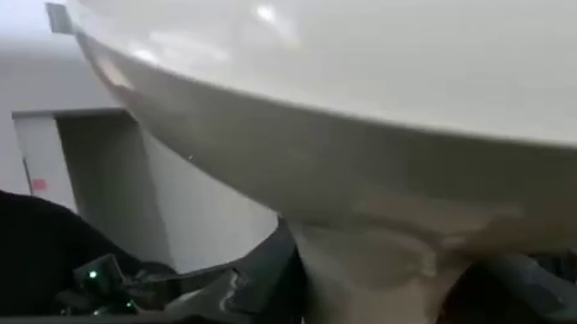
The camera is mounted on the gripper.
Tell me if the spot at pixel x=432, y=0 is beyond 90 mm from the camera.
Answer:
no
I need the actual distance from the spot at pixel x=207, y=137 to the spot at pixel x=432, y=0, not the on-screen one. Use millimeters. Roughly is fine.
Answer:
33 mm
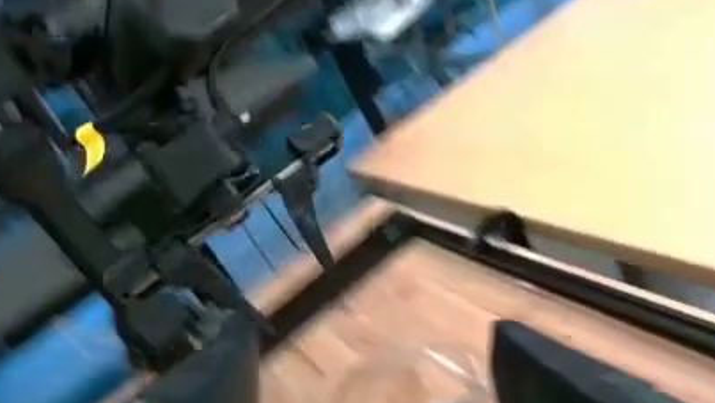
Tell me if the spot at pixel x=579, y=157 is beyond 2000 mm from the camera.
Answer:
no
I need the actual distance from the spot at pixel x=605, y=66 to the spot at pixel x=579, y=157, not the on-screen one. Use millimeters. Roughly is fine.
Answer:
280 mm
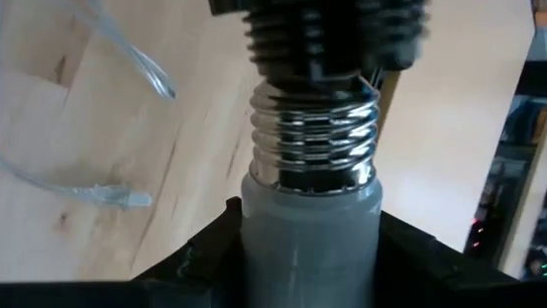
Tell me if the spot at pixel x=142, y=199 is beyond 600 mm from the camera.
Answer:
no
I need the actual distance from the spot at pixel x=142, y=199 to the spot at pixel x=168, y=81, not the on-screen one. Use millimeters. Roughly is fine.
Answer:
103 mm
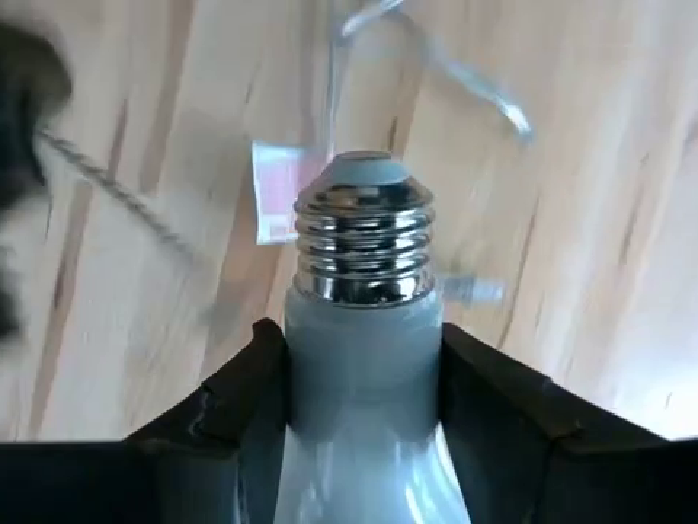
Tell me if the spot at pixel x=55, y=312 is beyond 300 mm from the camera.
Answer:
no
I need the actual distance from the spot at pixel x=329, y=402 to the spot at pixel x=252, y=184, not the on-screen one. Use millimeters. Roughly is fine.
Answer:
194 mm
